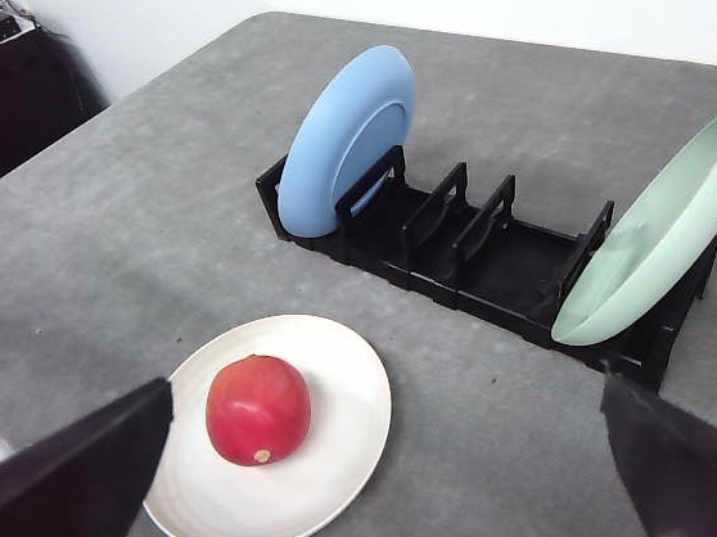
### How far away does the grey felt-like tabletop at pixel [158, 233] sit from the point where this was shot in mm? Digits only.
692

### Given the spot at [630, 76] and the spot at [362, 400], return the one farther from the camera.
spot at [630, 76]

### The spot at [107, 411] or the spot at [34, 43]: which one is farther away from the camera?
spot at [34, 43]

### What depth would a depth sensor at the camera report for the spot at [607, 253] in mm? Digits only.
495

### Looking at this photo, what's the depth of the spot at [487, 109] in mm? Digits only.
732

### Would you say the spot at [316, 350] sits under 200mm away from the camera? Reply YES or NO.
NO

